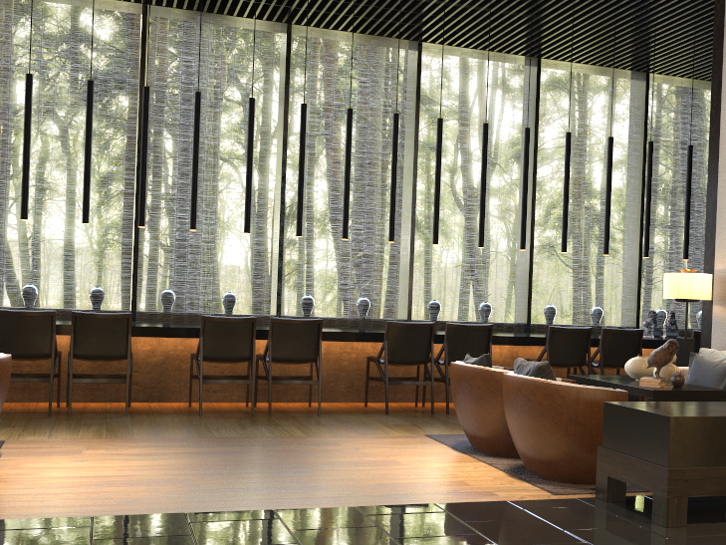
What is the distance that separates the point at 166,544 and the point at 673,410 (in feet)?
8.08

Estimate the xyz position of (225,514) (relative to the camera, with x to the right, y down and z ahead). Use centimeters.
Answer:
(-63, 110, 400)

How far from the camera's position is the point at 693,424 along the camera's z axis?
4.07 m

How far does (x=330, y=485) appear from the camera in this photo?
15.5 ft

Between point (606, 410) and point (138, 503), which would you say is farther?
point (606, 410)

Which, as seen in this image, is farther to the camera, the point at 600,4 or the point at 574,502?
the point at 600,4

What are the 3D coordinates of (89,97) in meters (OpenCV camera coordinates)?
(-2.41, -1.54, 7.91)

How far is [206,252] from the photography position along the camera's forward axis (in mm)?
22233

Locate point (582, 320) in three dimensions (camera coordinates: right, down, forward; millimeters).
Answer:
(6311, 1380, 25153)

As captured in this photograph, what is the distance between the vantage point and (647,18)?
350 inches

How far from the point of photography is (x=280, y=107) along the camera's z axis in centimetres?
966

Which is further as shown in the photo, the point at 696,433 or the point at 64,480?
the point at 64,480

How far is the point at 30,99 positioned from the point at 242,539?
17.9 feet

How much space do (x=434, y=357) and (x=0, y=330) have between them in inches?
150

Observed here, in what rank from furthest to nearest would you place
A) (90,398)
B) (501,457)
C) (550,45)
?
(550,45) → (90,398) → (501,457)

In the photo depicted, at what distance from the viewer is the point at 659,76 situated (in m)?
11.0

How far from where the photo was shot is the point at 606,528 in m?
3.96

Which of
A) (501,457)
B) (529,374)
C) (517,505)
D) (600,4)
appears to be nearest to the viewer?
(517,505)

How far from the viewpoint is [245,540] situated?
3.59m

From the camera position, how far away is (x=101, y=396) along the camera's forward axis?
787 cm

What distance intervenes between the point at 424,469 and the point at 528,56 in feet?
21.5

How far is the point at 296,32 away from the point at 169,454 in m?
5.67

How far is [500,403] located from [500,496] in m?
1.16
